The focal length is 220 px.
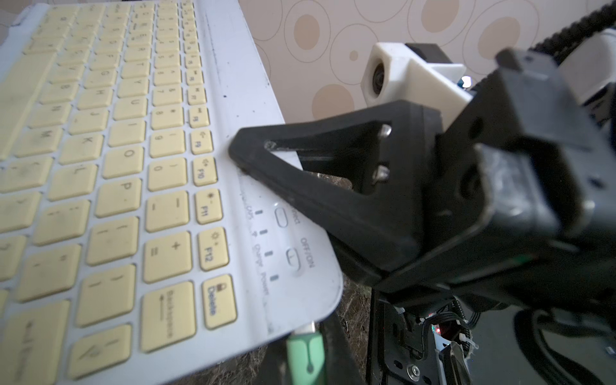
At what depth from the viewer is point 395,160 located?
0.080 metres

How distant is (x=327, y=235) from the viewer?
0.275 feet

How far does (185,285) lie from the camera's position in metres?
0.071

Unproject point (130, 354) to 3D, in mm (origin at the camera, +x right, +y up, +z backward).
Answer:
(-50, -43, -61)

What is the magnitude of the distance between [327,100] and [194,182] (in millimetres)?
485

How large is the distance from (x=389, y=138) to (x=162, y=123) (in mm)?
106

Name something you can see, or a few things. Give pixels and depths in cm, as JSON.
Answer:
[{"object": "green plug", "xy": [304, 346], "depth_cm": 6.6}]

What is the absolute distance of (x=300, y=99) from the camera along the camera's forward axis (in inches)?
21.16

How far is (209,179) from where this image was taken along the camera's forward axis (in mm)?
92

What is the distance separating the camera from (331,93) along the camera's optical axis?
0.510 metres

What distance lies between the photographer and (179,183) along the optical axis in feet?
0.296

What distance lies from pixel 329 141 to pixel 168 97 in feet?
0.289

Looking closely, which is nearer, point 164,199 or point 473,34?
point 164,199

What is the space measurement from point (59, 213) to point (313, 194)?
0.094 meters

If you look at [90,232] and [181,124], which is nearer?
[90,232]

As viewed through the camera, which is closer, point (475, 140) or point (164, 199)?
point (475, 140)

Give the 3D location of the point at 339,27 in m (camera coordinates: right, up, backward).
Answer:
(0.070, 0.315, -0.442)

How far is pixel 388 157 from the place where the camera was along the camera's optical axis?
0.082 meters
